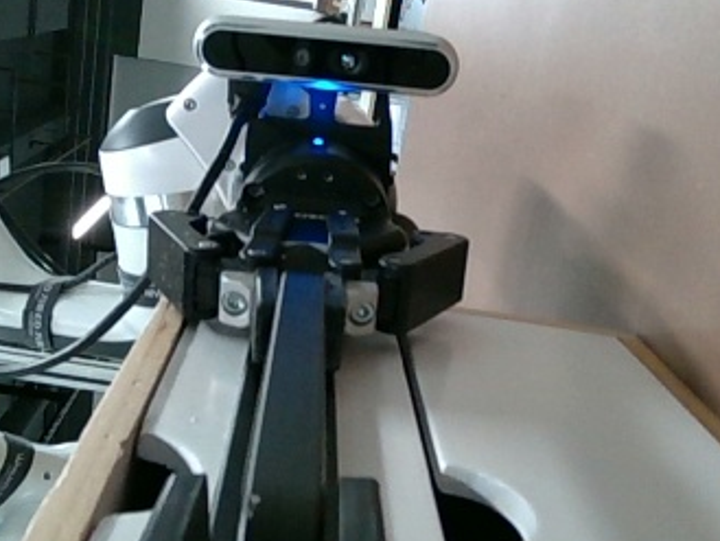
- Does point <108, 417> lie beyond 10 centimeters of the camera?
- Yes.
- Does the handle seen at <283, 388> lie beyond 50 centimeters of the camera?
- No.
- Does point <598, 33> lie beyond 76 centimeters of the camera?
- No.
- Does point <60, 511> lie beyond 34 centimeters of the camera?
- No.
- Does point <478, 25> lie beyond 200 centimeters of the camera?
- No.
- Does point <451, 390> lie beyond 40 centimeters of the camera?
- No.
